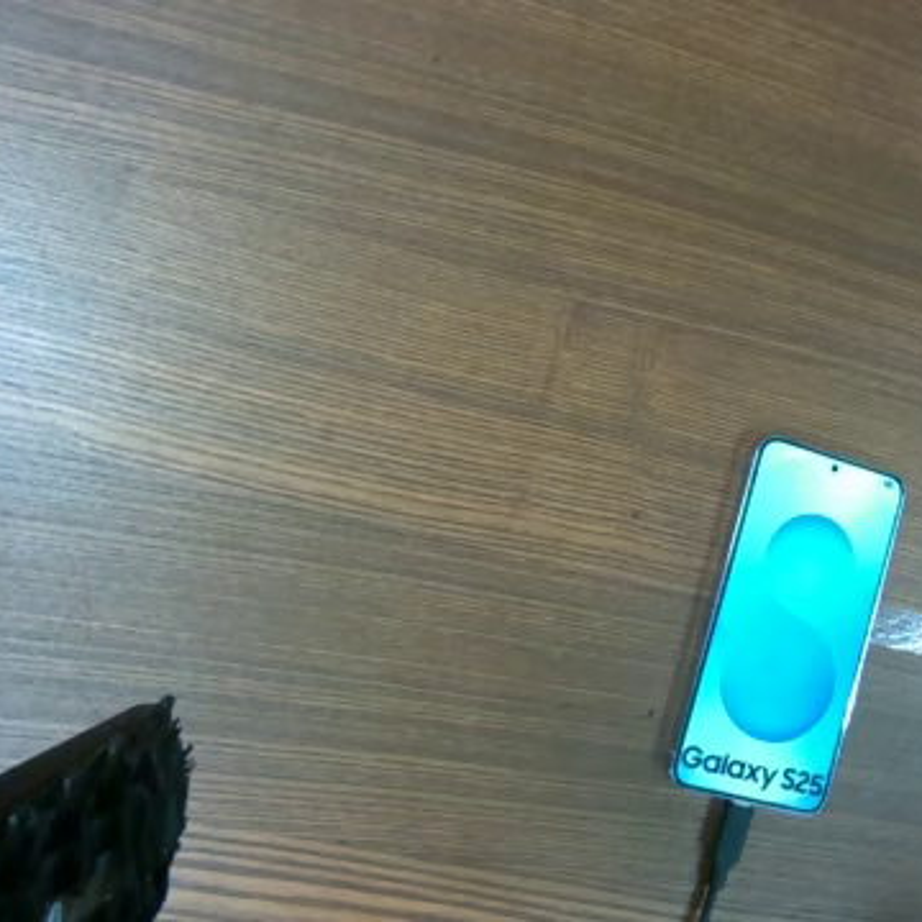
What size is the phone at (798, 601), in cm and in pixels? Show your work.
True span ≈ 14.6 cm
Edges: (746, 800), (837, 456)
Apparent span = sqrt((837 - 746)^2 + (800 - 456)^2) = 356 px
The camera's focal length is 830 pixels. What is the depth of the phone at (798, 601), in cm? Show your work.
Depth = focal length * true span / apparent span = 830 * 14.6 / 356 = 34.0 cm
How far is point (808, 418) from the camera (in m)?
0.35
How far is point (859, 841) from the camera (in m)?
0.36
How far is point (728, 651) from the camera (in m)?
0.34
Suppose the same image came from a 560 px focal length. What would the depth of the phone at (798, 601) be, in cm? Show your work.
Depth = focal length * true span / apparent span = 560 * 14.6 / 356 = 23.0 cm
